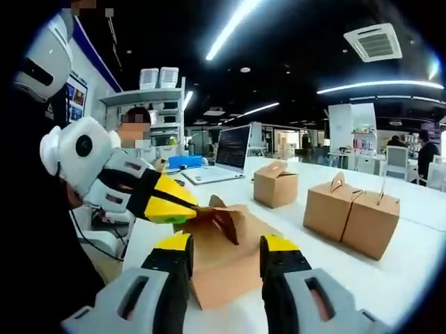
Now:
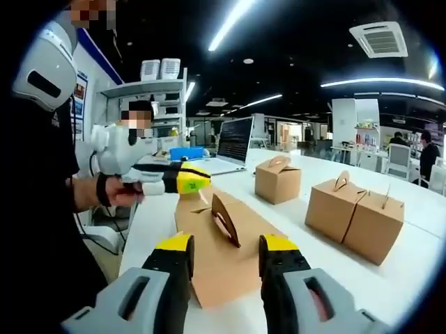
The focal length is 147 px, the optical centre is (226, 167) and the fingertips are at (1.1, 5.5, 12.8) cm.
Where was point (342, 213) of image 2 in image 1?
[338, 212]
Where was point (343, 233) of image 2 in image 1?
[341, 231]
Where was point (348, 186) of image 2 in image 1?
[344, 187]
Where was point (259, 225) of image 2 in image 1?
[259, 227]
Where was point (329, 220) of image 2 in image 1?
[326, 219]
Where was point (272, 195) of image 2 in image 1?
[271, 200]
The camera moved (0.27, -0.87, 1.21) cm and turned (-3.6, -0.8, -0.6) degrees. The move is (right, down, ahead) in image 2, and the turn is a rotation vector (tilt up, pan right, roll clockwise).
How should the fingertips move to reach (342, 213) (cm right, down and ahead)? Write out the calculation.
Match in image 1: (338, 212)
Lens distortion: too large to triangulate
Estimated depth ≈ 17.7 cm
Right of the camera ≈ 19.1 cm
Down from the camera ≈ 7.5 cm
Offset = (right, down, depth) - fingertips = (19.1, 7.5, 17.7) - (1.1, 5.5, 12.8) = (18.0, 2.0, 4.9) cm
Would closing now pinch that exact spot? no
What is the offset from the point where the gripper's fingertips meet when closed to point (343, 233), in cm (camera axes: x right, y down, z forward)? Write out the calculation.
Match in image 1: (341, 231)
Lens distortion: large, but it has little effect on this depth
With the camera's turn undone = (341, 231) rotated by (3.6, 0.8, 0.6) degrees = (341, 222)
Disparity in y = 222 - 233 = -11 px
Pixels from centre = 222 - 167 = 55 px
Depth = (focal length · move down - pixels from centre · move ahead) / disparity = (147 · (-0.87) - 55 · 1.21) / (-11) = (-127.89 - 66.55) / (-11) = -194.44 / (-11) = 17.7 cm
Right of the camera ≈ 20.8 cm
Down from the camera ≈ 11.6 cm
Offset = (right, down, depth) - fingertips = (20.8, 11.6, 17.7) - (1.1, 5.5, 12.8) = (19.7, 6.1, 4.9) cm
Would closing now pinch that exact spot? no
